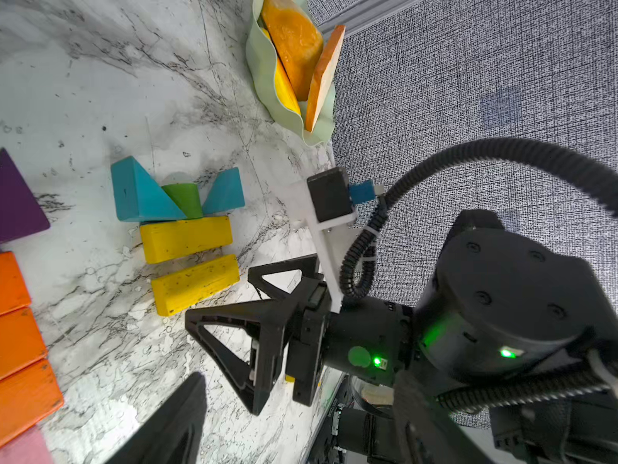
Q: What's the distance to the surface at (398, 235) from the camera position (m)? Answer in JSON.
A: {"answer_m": 0.656}
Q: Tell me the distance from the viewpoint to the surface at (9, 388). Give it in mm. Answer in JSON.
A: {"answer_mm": 120}
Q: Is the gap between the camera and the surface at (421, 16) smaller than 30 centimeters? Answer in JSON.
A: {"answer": false}
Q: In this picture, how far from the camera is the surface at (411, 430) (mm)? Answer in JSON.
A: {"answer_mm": 78}
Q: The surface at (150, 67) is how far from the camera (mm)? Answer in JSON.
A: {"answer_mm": 220}
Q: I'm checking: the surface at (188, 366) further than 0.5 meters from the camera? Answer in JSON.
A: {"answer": false}
